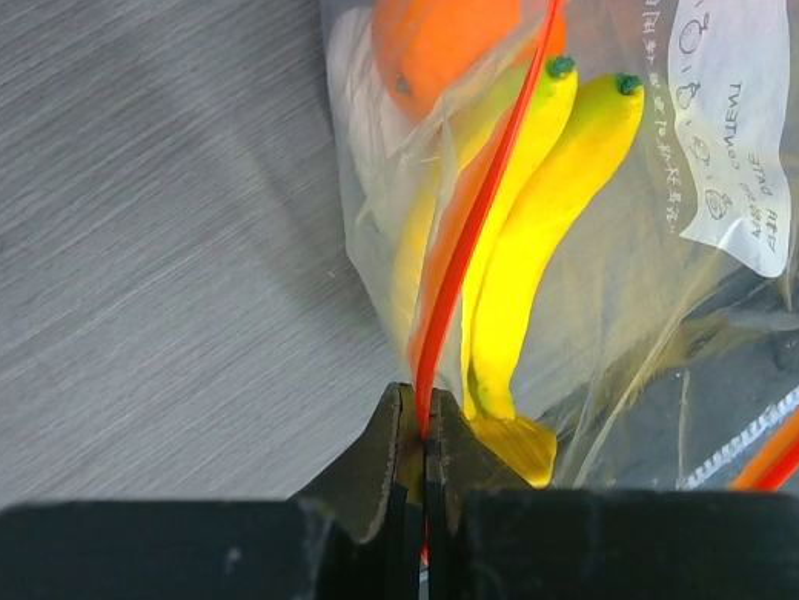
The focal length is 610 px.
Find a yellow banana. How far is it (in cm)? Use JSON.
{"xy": [592, 148], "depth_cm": 23.7}
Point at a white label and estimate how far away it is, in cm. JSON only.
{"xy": [729, 42], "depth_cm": 37.9}
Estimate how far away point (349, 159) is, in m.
0.308
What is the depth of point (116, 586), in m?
0.031
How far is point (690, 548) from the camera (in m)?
0.032
